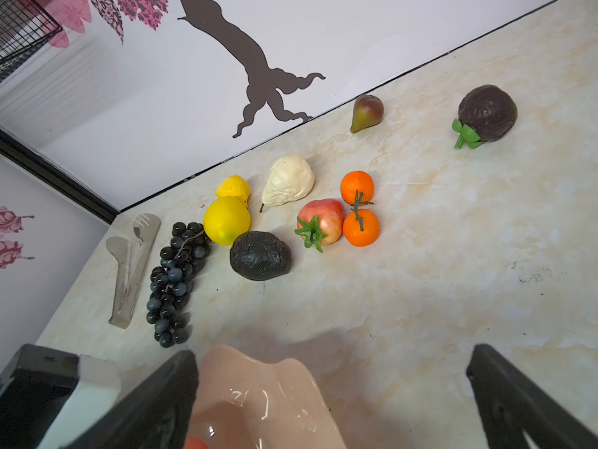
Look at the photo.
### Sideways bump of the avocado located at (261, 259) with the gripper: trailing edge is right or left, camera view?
right

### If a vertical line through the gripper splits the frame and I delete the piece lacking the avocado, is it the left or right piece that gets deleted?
right

